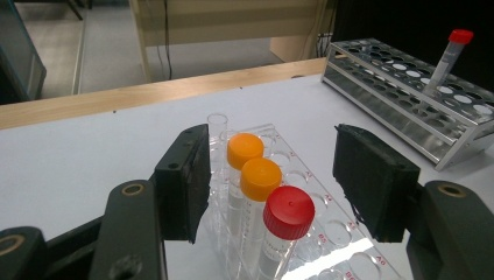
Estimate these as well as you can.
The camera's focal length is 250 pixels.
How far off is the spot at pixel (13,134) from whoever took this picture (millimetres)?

302

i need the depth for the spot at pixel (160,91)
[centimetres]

44.1

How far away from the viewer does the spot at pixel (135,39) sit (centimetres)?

237.3

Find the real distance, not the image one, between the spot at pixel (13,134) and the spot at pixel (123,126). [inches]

4.8

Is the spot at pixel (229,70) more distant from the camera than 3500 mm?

No

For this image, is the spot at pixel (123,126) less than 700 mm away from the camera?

Yes

